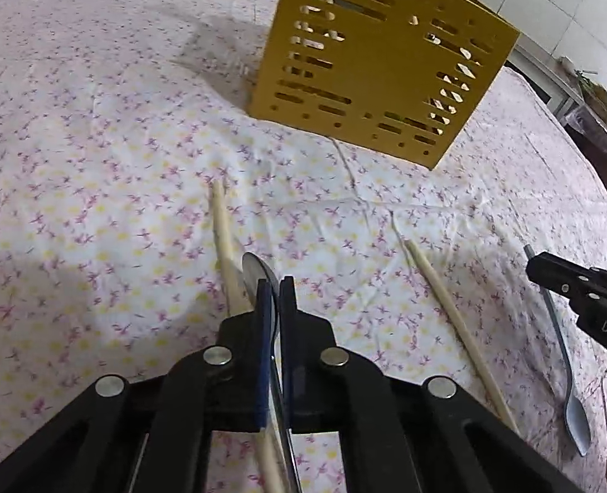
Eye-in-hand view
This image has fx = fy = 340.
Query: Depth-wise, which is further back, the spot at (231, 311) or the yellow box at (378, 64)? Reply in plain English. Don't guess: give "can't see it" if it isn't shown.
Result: Measured from the camera, the farther of the spot at (231, 311) and the yellow box at (378, 64) is the yellow box at (378, 64).
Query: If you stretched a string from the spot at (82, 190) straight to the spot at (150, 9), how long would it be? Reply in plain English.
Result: The vector from the spot at (82, 190) to the spot at (150, 9) has a length of 24.5 cm.
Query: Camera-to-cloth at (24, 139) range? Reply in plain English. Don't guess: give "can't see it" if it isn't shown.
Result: The camera sees the cloth at (24, 139) at a depth of 15.0 cm.
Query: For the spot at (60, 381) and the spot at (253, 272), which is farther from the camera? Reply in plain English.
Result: Comparing the spot at (253, 272) and the spot at (60, 381), the more distant object is the spot at (253, 272).
